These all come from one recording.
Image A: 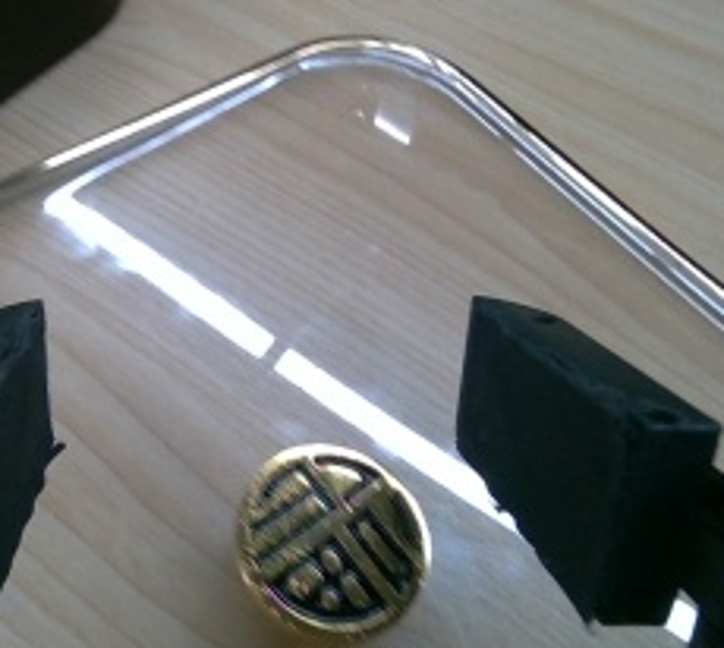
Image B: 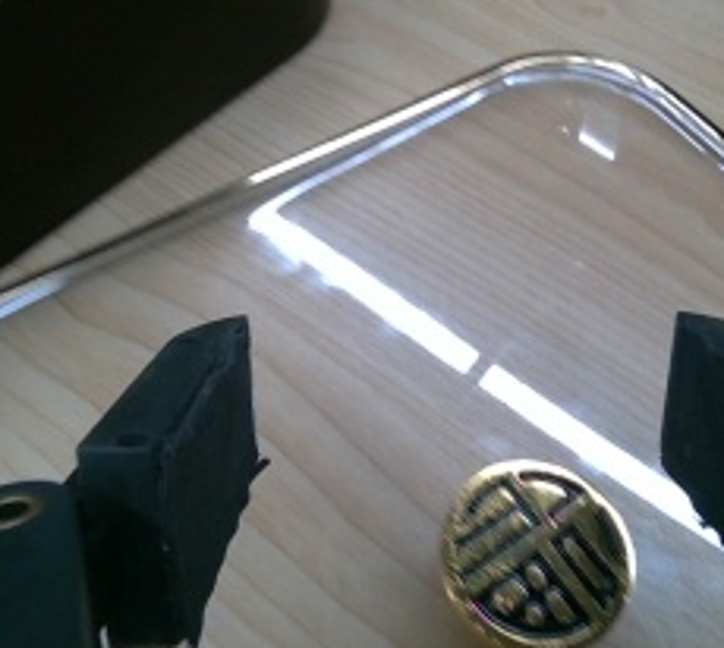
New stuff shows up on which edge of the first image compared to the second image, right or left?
right

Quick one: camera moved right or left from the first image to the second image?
left

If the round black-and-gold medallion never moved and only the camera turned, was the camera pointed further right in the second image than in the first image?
no

